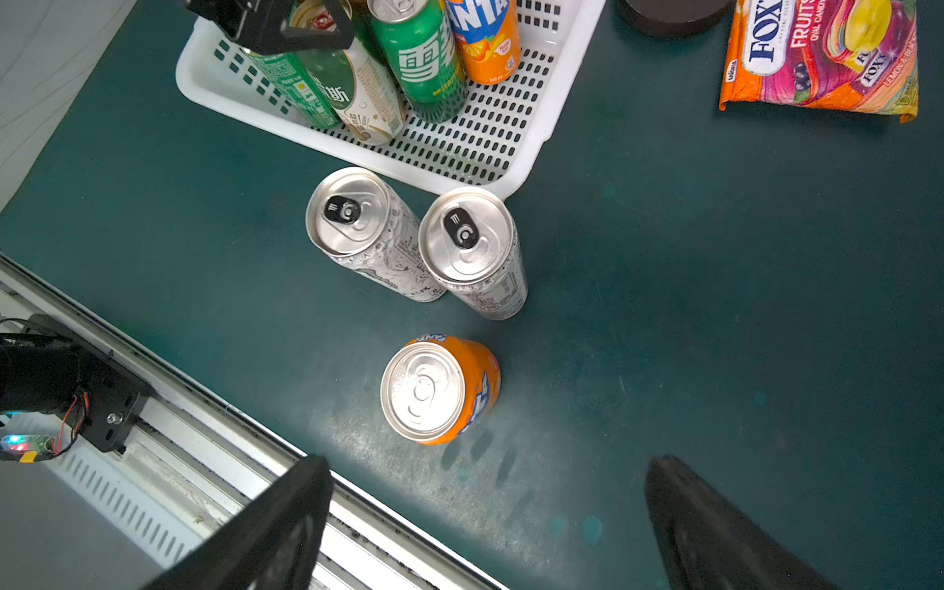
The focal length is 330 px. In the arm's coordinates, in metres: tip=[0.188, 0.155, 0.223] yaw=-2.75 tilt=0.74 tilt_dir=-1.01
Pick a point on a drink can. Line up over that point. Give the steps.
Drink can: pixel (440, 384)
Spot straight below the gripper: (518, 414)
Offset right in the image ≈ -0.041 m
Offset up in the image ≈ 0.024 m
Image right, in the arm's axes = (cos(yaw), sin(yaw)) = (cos(-2.75), sin(-2.75)) = (-0.924, -0.382)
Image up, in the arm's axes = (-sin(yaw), cos(yaw)) = (0.382, -0.924)
Move = offset right × image right + offset up × image up = -0.041 × (-0.924, -0.382) + 0.024 × (0.382, -0.924) = (0.047, -0.007) m
Goal = tip + move = (0.188, 0.155) + (0.047, -0.007) = (0.235, 0.148) m
Length of the move = √(0.047² + (-0.007)²) = 0.048 m
Lined up before the move (within 0.02 m)? 0.048 ≥ 0.02, so no
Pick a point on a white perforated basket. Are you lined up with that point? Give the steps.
White perforated basket: pixel (483, 148)
Spot straight below the gripper: (518, 414)
Offset right in the image ≈ -0.032 m
Offset up in the image ≈ 0.257 m
Image right, in the arm's axes = (cos(yaw), sin(yaw)) = (cos(-2.75), sin(-2.75)) = (-0.924, -0.382)
Image up, in the arm's axes = (-sin(yaw), cos(yaw)) = (0.382, -0.924)
Move = offset right × image right + offset up × image up = -0.032 × (-0.924, -0.382) + 0.257 × (0.382, -0.924) = (0.128, -0.225) m
Goal = tip + move = (0.188, 0.155) + (0.128, -0.225) = (0.316, -0.070) m
Length of the move = √(0.128² + (-0.225)²) = 0.259 m
Lined up (within 0.02 m)? 0.259 ≥ 0.02, so no
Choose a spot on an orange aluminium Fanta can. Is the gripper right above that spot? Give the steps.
Orange aluminium Fanta can: pixel (483, 21)
Spot straight below the gripper: (518, 414)
Offset right in the image ≈ -0.020 m
Offset up in the image ≈ 0.312 m
Image right, in the arm's axes = (cos(yaw), sin(yaw)) = (cos(-2.75), sin(-2.75)) = (-0.924, -0.382)
Image up, in the arm's axes = (-sin(yaw), cos(yaw)) = (0.382, -0.924)
Move = offset right × image right + offset up × image up = -0.020 × (-0.924, -0.382) + 0.312 × (0.382, -0.924) = (0.138, -0.281) m
Goal = tip + move = (0.188, 0.155) + (0.138, -0.281) = (0.326, -0.126) m
Length of the move = √(0.138² + (-0.281)²) = 0.313 m
Lined up (within 0.02 m)? 0.313 ≥ 0.02, so no
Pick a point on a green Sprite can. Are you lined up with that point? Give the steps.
Green Sprite can: pixel (411, 25)
Spot straight below the gripper: (518, 414)
Offset right in the image ≈ -0.075 m
Offset up in the image ≈ 0.284 m
Image right, in the arm's axes = (cos(yaw), sin(yaw)) = (cos(-2.75), sin(-2.75)) = (-0.924, -0.382)
Image up, in the arm's axes = (-sin(yaw), cos(yaw)) = (0.382, -0.924)
Move = offset right × image right + offset up × image up = -0.075 × (-0.924, -0.382) + 0.284 × (0.382, -0.924) = (0.178, -0.234) m
Goal = tip + move = (0.188, 0.155) + (0.178, -0.234) = (0.366, -0.079) m
Length of the move = √(0.178² + (-0.234)²) = 0.294 m
Lined up (within 0.02 m)? 0.294 ≥ 0.02, so no
